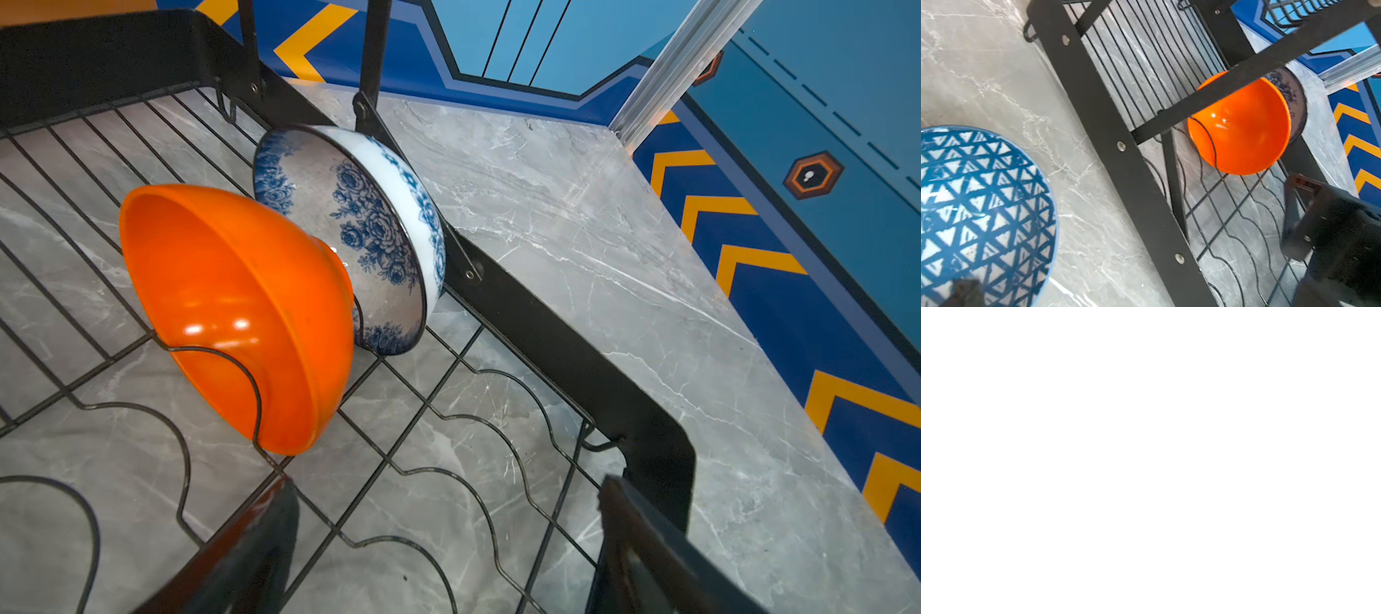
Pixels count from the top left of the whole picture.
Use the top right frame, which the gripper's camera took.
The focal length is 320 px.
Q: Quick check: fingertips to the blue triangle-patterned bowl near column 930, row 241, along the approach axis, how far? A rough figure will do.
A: I'd say 4 in.
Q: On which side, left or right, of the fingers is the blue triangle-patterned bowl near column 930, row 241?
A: Left!
